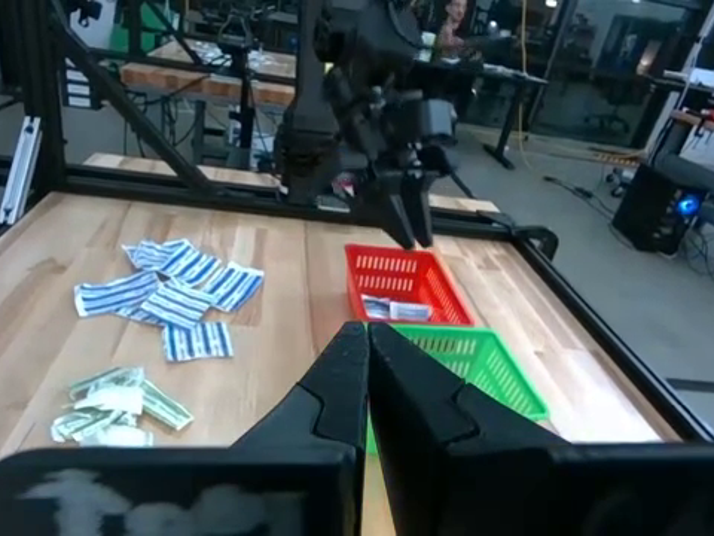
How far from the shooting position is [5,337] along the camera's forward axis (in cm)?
41.6

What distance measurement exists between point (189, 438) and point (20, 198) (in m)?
0.435

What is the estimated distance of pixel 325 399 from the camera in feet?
0.225

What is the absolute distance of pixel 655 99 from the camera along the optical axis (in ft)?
16.675

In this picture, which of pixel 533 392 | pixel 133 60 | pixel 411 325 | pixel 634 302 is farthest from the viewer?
pixel 634 302

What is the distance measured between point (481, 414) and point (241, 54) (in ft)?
6.084

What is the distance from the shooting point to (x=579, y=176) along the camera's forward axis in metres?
4.843

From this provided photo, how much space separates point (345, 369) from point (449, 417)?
0.021m

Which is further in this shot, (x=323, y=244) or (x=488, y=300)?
(x=323, y=244)

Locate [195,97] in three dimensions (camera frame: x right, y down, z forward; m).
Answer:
(-0.562, -0.592, 1.644)

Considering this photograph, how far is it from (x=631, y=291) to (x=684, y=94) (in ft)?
6.206

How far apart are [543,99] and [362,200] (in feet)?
17.411

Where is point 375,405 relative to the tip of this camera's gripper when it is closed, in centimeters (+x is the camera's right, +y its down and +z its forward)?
(-0.1, 0.8, -1.9)

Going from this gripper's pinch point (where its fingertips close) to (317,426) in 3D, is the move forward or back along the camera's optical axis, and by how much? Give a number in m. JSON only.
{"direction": "back", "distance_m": 0.048}

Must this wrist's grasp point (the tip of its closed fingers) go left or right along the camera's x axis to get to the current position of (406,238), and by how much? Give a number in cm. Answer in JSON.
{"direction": "right", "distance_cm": 4.7}

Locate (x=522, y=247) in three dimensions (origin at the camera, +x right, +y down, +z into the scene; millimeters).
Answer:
(268, -33, 799)

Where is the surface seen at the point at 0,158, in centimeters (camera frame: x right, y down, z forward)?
(-53.3, -16.3, 68.8)

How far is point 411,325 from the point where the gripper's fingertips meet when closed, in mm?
353

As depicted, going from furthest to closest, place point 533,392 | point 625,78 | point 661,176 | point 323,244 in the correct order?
point 625,78, point 661,176, point 323,244, point 533,392

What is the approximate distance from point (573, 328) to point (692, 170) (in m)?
3.367

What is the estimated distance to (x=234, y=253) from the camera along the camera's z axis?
62.3 cm

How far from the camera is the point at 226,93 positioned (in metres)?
1.657

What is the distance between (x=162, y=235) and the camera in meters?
0.625

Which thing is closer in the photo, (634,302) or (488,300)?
(488,300)

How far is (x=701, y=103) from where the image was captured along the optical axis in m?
3.578

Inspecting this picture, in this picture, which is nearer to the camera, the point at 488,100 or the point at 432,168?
the point at 432,168

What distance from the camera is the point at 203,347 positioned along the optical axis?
0.456m
